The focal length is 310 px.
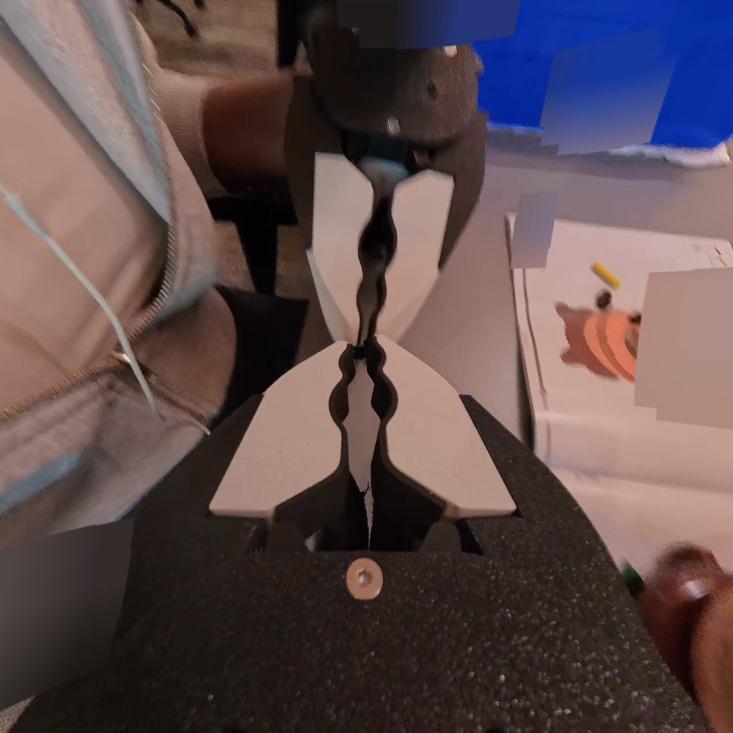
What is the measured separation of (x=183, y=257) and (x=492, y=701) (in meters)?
0.217

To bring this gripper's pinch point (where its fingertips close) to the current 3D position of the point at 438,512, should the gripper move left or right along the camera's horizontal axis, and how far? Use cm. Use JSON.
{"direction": "right", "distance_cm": 1.6}

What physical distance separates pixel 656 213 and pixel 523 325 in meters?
0.177

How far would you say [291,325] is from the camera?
0.370 m

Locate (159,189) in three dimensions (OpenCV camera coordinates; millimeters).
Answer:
(-115, -99, 172)

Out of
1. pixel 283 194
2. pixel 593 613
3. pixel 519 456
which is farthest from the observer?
pixel 283 194

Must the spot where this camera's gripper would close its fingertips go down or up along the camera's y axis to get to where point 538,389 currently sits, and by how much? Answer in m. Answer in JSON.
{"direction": "down", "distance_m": 0.025}

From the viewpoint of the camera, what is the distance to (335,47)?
0.420ft

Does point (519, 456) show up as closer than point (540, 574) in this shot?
No

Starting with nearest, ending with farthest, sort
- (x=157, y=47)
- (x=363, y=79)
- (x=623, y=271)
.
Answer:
(x=363, y=79), (x=623, y=271), (x=157, y=47)

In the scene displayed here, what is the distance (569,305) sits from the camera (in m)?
0.217

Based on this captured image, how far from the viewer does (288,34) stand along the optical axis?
700 mm

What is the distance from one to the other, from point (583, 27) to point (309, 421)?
33.8 centimetres

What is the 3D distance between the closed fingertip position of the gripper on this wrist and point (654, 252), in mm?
259

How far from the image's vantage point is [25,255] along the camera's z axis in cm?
12.7

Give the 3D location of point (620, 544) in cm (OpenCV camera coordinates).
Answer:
(13.0, 9.1, 15.7)

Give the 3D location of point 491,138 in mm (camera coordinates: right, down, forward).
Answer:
(119, -219, 295)

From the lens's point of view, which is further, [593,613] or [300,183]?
[300,183]

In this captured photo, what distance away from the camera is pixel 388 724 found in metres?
0.037

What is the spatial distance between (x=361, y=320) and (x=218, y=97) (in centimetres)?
24.4

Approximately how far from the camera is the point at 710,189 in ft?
0.898

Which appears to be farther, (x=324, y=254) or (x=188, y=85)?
(x=188, y=85)

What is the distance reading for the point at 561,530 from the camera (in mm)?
60

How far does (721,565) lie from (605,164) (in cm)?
31.7

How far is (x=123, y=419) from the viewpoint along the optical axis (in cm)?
18.0

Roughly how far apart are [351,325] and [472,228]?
166mm

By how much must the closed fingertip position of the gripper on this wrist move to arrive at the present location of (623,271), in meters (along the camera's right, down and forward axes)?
(0.195, -0.061, 0.089)
